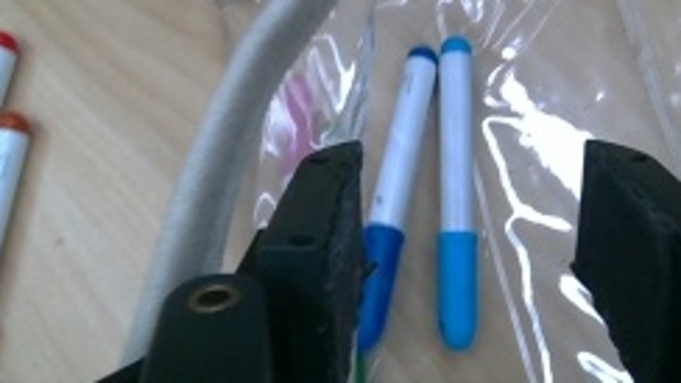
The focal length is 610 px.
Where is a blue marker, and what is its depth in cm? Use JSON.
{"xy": [397, 166], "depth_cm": 25.8}
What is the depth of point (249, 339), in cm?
6.3
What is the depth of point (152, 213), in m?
0.262
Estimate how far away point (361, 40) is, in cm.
28.9
